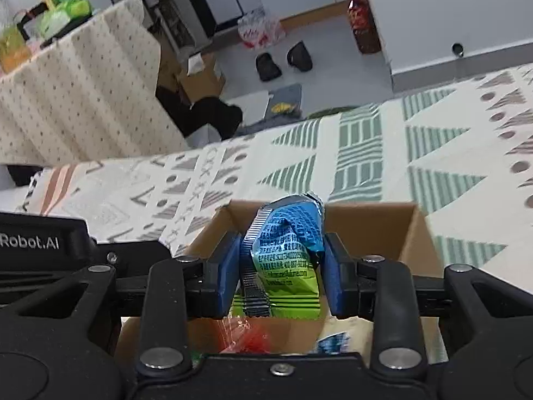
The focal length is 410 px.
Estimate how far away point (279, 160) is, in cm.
50.9
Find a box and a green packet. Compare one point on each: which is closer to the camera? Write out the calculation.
Box: pixel (208, 82), depth ≈ 205.1 cm
Green packet: pixel (284, 245), depth ≈ 12.3 cm
Comparison: 12.3 < 205.1
Answer: green packet
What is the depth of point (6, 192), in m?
0.84
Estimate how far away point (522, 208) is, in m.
0.28
